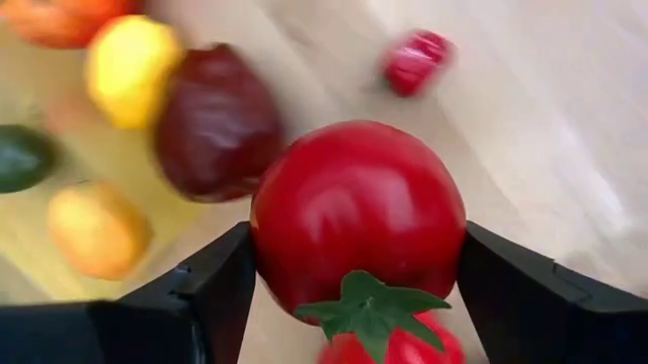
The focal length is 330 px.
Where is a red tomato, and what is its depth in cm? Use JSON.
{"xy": [358, 205], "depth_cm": 8.4}
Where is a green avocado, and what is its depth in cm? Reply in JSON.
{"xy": [27, 151], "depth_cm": 24.3}
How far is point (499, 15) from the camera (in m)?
0.176
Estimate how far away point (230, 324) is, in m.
0.079
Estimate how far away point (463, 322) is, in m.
0.237
